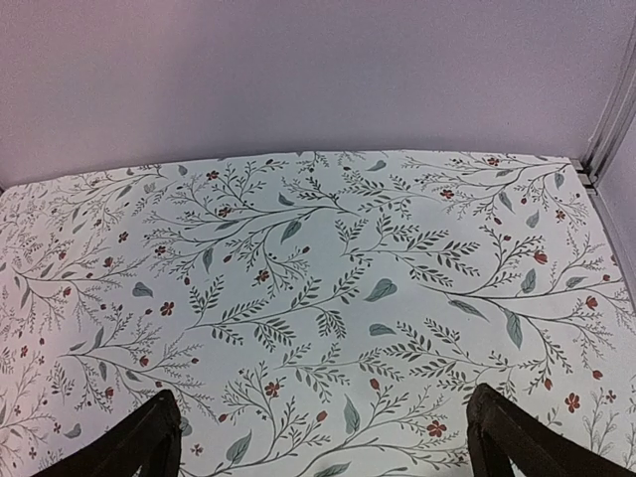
closer: point 473,318 or point 106,437: point 106,437
point 405,130 ↔ point 265,360 distance: 31.3 centimeters
distance point 473,318 to point 372,316: 9.2 centimeters
depth to point 405,130: 40.6 centimeters
point 265,360 depth (from camera): 28.0 centimeters
